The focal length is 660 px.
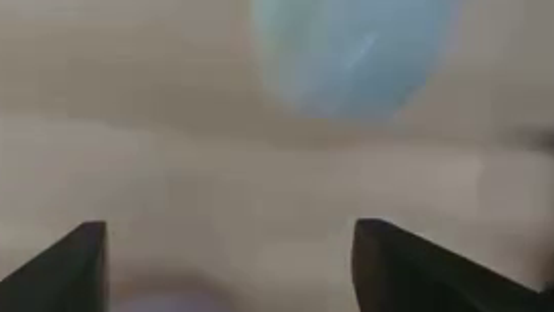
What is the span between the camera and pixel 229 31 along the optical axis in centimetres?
32.0

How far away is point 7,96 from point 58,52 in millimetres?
34

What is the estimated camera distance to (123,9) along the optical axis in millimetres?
309

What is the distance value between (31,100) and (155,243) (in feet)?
0.314

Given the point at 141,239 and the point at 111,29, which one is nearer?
the point at 111,29

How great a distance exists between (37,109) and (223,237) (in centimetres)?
11.4

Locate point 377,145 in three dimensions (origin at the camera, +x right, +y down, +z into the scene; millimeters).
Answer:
(49, -5, 347)

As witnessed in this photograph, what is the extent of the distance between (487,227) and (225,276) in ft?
0.455

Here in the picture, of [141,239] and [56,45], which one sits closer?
[56,45]

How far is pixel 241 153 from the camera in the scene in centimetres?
33.5

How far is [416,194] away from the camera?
1.171ft

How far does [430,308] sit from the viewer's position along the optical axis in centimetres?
8.5

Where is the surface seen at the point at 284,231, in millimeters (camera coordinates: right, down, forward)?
(2, 38, 349)

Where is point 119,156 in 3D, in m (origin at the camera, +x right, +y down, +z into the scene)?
(-0.079, 0.000, 0.324)

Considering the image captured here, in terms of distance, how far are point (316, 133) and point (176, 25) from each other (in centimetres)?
8.8

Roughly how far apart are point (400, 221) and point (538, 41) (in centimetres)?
11.1

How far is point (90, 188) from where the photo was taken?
1.067ft

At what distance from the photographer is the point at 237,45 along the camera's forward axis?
1.059ft

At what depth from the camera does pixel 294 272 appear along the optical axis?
0.355 metres

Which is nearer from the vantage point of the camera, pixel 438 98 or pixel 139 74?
pixel 139 74

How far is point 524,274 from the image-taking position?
1.241ft
